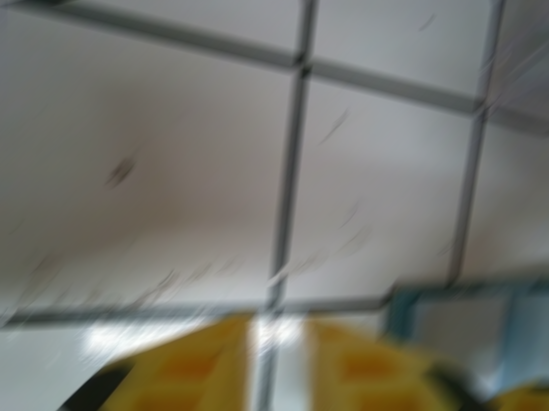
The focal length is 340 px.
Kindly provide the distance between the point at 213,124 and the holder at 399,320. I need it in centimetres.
12.4
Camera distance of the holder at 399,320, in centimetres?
16.2
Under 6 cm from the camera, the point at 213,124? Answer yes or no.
No
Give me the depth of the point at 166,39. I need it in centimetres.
11.5
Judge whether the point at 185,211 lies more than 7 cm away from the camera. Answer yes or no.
Yes
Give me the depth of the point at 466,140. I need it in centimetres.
16.8
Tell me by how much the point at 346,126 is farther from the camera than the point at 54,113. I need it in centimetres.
3.7
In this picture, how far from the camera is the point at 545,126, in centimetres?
18.6
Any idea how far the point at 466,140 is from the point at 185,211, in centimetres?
14.0
